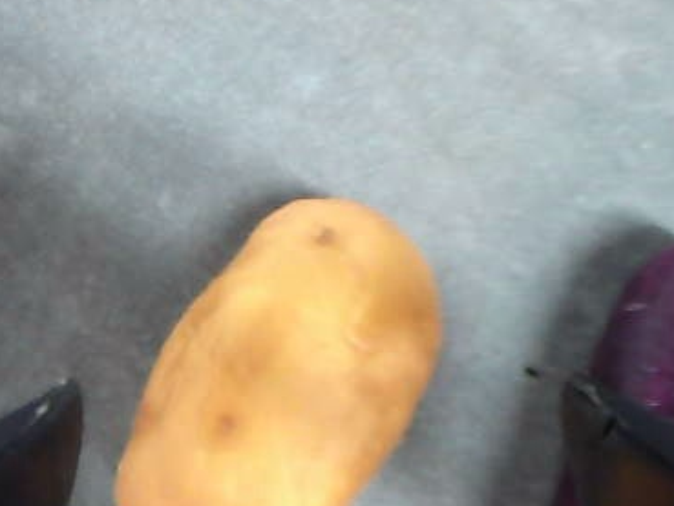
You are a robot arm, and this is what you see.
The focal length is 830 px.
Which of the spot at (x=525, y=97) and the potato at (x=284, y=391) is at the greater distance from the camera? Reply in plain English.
Ranking the spot at (x=525, y=97) and the potato at (x=284, y=391) by depth, the farther comes out as the spot at (x=525, y=97).
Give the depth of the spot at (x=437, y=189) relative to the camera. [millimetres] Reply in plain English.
The range from the camera to the spot at (x=437, y=189) is 242 mm.
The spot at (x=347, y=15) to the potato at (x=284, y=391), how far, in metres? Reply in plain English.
The distance of the spot at (x=347, y=15) from the potato at (x=284, y=391) is about 0.13 m.
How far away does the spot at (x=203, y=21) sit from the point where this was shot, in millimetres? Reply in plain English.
The spot at (x=203, y=21) appears at a camera distance of 256 mm.
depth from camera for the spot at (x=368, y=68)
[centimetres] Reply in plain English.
The spot at (x=368, y=68) lies at roughly 25 cm from the camera.
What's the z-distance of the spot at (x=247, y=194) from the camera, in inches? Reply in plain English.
In this image, the depth of the spot at (x=247, y=194) is roughly 10 in.
